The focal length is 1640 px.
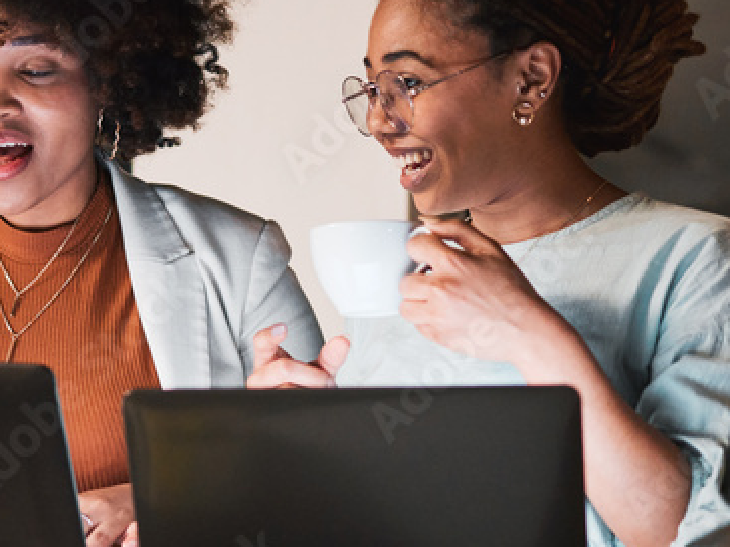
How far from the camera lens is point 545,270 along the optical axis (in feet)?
5.51

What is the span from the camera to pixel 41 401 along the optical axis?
1.26m

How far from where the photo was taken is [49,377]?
4.12 feet

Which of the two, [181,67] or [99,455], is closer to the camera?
[99,455]

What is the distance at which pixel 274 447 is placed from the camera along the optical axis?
3.93 ft

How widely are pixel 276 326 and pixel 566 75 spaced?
0.42m

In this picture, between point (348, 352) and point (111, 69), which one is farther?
point (111, 69)

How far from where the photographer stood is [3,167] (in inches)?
78.3

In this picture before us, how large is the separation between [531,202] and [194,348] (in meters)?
0.45

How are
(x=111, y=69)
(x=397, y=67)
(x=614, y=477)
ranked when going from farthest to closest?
(x=111, y=69), (x=397, y=67), (x=614, y=477)

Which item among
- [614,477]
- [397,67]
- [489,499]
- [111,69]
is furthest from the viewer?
[111,69]

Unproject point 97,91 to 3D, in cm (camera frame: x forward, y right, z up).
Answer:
(211, -34, 23)

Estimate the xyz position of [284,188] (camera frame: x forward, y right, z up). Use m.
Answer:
(2.89, -0.14, 0.15)

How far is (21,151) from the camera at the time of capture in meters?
1.99

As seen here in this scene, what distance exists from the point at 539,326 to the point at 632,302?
7.1 inches

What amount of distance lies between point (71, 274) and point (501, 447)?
953mm

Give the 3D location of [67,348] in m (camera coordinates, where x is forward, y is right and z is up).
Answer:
(1.95, -0.36, -0.09)

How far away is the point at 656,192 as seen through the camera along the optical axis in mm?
2991

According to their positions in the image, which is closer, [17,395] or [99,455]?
[17,395]

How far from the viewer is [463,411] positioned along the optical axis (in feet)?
3.84

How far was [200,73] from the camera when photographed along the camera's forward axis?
2.33 metres

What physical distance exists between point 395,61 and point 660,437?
0.52 m

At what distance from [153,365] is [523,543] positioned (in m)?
0.83
